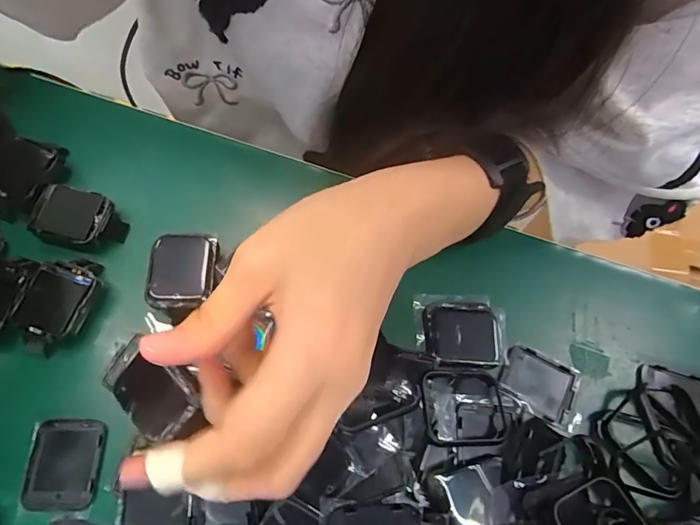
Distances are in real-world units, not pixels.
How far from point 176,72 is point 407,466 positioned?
0.286 meters

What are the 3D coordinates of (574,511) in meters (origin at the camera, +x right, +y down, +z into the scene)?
(0.111, 0.123, 0.218)

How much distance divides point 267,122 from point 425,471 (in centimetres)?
27.1

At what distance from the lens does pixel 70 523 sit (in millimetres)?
206

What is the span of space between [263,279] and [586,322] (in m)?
0.196

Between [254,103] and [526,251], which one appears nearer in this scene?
[526,251]

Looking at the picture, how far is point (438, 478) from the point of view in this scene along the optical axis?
0.675ft

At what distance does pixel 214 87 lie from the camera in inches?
12.76

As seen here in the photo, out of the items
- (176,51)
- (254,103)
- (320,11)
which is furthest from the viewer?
(254,103)

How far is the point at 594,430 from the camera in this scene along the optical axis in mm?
237

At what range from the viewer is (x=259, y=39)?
24.0cm

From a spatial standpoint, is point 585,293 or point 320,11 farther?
point 585,293

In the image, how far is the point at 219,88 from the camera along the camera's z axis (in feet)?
1.065

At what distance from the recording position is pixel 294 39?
0.760 feet

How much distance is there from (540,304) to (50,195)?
29.6cm

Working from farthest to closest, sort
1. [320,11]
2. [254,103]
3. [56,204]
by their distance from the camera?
[254,103], [56,204], [320,11]

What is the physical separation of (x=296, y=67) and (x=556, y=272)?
200mm

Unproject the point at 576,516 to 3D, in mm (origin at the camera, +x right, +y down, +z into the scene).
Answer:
(111, 124, 216)

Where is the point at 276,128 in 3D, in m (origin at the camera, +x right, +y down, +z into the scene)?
(-0.058, -0.107, 0.351)

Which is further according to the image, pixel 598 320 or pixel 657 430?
pixel 598 320

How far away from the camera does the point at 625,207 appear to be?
0.274 m

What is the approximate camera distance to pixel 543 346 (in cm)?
25.4

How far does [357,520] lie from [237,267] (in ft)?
0.398
